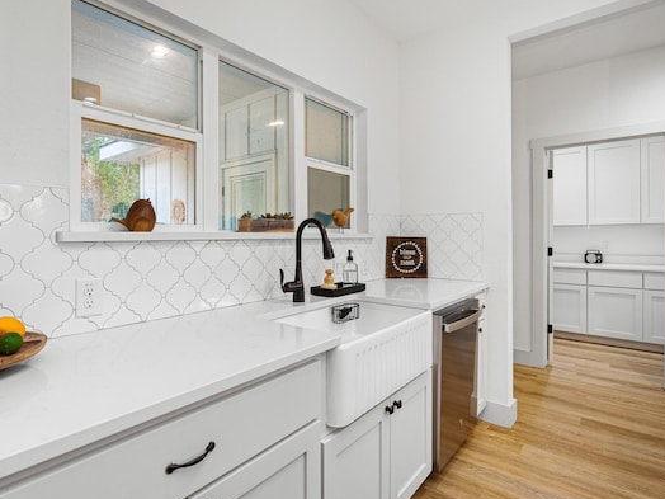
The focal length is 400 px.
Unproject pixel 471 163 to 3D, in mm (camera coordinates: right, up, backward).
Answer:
(940, 591, -2780)

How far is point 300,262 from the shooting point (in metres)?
1.86

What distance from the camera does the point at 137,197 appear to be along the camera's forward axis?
1.50 metres

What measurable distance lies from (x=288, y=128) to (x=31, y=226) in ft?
4.69

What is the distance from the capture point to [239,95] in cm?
197

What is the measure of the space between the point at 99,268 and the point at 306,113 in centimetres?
157

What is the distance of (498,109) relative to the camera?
105 inches

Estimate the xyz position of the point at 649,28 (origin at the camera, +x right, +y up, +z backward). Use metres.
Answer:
(2.33, 1.63, -3.09)

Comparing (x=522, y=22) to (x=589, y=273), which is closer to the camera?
(x=522, y=22)

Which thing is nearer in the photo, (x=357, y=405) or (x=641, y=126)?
(x=357, y=405)

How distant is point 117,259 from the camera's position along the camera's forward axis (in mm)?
1346

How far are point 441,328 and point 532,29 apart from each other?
6.46ft

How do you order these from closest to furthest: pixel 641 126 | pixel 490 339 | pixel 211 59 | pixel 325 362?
pixel 325 362
pixel 211 59
pixel 490 339
pixel 641 126

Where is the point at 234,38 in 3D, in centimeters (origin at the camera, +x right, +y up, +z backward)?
(-45, 95, -175)

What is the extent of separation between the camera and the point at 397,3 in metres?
2.59

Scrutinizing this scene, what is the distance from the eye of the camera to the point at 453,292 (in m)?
2.22

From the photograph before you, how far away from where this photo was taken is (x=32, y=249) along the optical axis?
1136 millimetres

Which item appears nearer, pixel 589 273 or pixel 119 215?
pixel 119 215

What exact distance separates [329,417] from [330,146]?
1.83 meters

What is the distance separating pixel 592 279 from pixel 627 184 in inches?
44.7

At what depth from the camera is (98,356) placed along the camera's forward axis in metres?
1.01

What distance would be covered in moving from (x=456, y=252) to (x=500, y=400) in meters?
1.01

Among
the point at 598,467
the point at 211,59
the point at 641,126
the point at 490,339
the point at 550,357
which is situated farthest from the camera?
the point at 550,357
